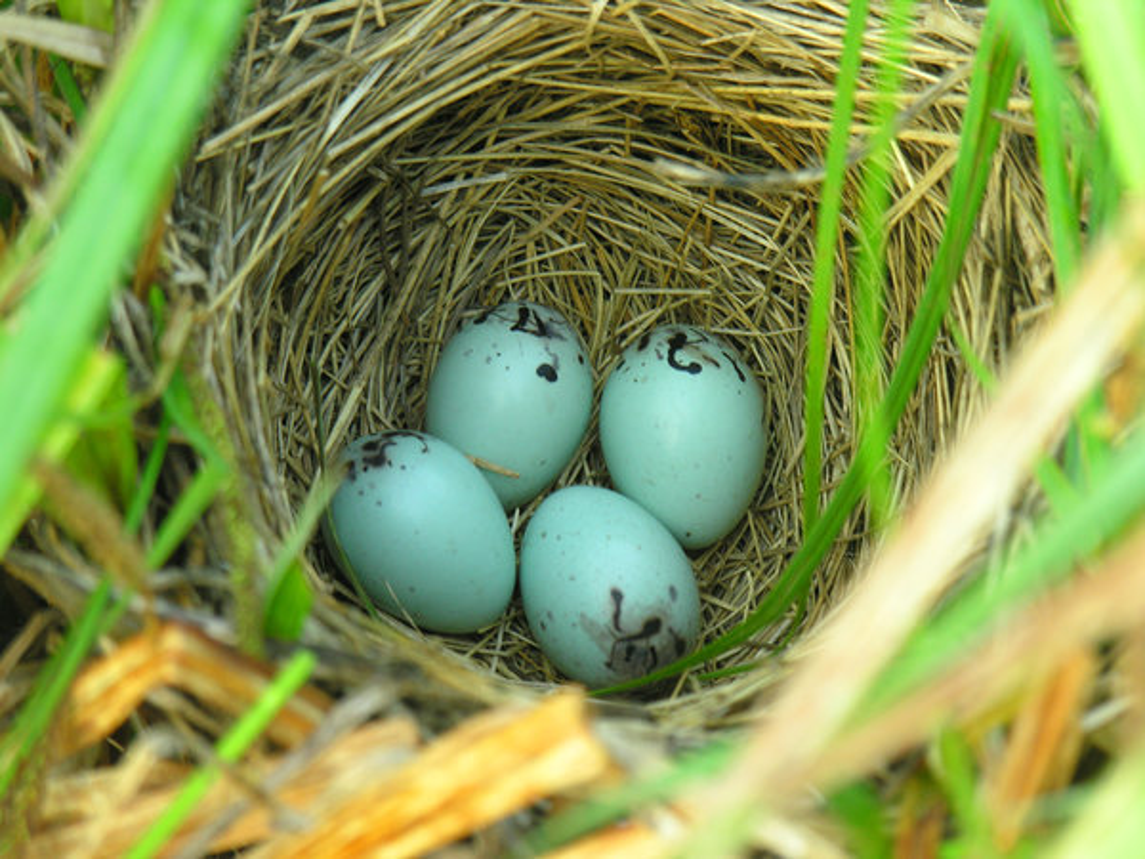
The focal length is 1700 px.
Along the viewing direction, how far away is the speckled egg located at (x=686, y=432)?
Options: 18 cm | 9 cm
Answer:
18 cm
how far away is the spot at pixel (x=573, y=623) from the spot at pixel (x=525, y=377)
Report lengths in centimeters. Round it.
Answer:
3 cm
Ranking the spot at pixel (x=573, y=623) and the spot at pixel (x=1136, y=46) by distance from the camera, which comes out farther?
Options: the spot at pixel (x=1136, y=46) | the spot at pixel (x=573, y=623)
Answer:
the spot at pixel (x=573, y=623)
